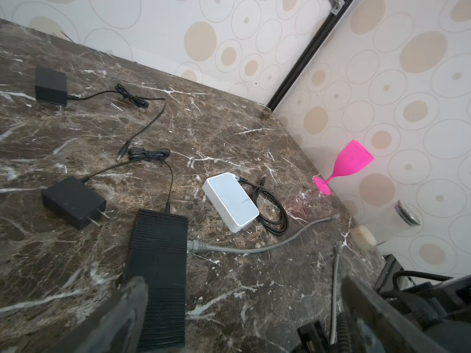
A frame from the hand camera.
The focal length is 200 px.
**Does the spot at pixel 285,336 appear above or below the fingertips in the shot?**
The spot at pixel 285,336 appears below the fingertips in the shot.

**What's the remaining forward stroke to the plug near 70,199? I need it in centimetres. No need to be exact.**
Around 13 cm to go.

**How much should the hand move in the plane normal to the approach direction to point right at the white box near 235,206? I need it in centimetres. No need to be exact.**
It's 1 cm to the left and 12 cm down in the gripper's frame.

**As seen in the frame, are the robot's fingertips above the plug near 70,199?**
No.

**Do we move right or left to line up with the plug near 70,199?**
The answer is left.

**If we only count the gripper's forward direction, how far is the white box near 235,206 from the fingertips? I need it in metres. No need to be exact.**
Close to 0.24 m.

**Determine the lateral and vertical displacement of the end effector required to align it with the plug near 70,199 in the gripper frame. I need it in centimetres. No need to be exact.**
The in-plane displacement from the gripper axis to the plug near 70,199 amounts to 19 cm to the left and 3 cm down.

